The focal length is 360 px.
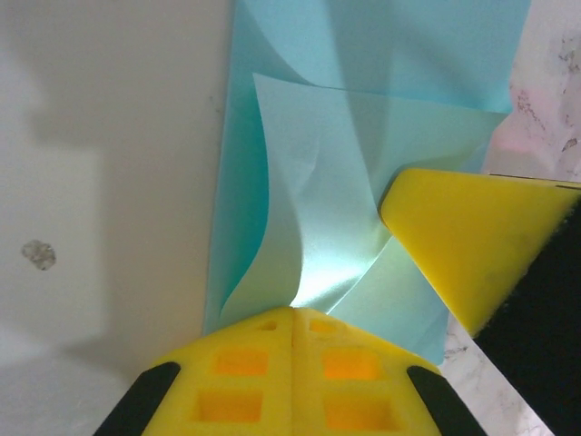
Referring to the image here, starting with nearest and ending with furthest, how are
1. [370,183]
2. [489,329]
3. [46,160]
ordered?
[46,160] < [489,329] < [370,183]

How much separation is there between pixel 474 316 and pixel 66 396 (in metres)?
0.08

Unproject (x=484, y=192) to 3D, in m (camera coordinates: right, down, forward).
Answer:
(0.042, -0.005, 0.076)

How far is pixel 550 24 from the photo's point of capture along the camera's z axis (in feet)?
0.39

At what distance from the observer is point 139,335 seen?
0.07 meters

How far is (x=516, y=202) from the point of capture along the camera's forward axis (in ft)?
0.23

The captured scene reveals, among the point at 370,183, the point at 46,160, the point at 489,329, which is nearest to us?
the point at 46,160

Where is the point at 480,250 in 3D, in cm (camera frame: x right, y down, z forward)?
(4.1, 0.7, 7.5)

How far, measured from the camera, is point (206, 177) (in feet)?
0.22

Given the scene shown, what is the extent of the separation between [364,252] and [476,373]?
0.459 feet

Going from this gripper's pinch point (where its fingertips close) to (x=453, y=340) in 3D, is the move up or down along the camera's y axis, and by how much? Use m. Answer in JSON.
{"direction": "down", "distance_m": 0.026}

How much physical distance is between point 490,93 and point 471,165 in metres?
0.02

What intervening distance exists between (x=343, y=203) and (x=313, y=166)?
15 mm

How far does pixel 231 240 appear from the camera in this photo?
75 millimetres

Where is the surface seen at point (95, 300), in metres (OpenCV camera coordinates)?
(-0.035, 0.015, 0.063)

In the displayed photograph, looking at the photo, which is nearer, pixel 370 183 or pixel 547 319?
pixel 547 319

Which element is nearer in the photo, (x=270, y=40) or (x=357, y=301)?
(x=270, y=40)

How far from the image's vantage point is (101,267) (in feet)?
0.20

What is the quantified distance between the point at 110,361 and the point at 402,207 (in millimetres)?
75

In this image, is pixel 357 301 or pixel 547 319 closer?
pixel 547 319

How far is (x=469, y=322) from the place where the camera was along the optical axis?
2.96 inches

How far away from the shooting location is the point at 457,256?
0.08 meters

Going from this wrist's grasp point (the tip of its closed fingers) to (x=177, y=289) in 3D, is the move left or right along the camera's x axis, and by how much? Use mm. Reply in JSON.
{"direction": "left", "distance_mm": 24}

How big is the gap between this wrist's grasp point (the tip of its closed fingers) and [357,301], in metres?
0.02

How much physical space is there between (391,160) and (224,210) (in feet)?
0.16

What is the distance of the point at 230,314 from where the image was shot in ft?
0.27

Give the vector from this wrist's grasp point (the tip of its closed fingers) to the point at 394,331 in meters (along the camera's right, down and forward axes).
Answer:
(0.037, 0.011, 0.031)
